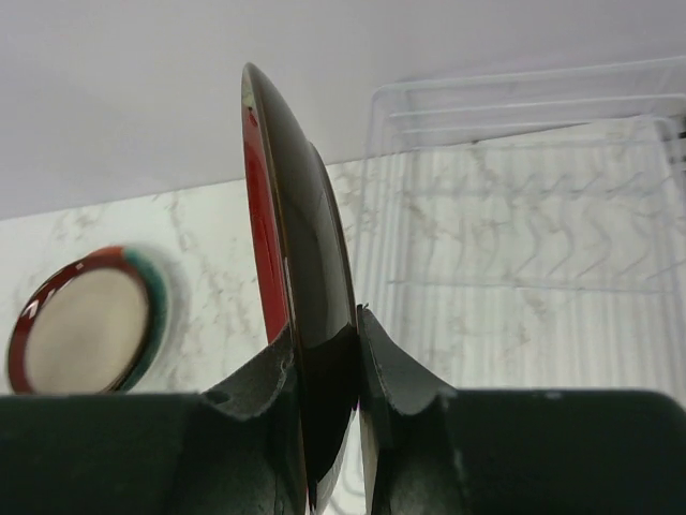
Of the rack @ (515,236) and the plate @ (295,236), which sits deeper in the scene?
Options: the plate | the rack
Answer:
the rack
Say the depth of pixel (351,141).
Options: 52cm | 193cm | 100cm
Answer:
52cm
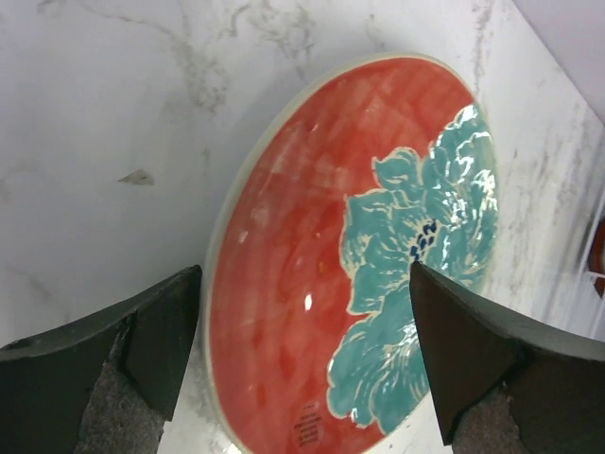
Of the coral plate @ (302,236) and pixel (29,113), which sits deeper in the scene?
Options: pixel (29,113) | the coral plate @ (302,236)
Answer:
the coral plate @ (302,236)
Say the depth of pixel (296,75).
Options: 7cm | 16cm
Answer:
16cm
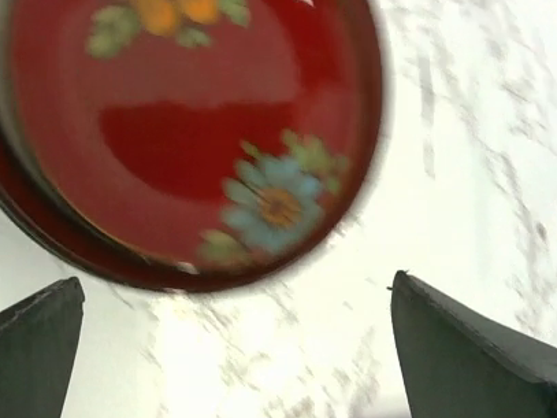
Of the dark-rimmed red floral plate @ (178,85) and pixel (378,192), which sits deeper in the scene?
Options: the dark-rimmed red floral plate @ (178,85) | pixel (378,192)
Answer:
pixel (378,192)
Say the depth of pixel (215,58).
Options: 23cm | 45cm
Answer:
23cm
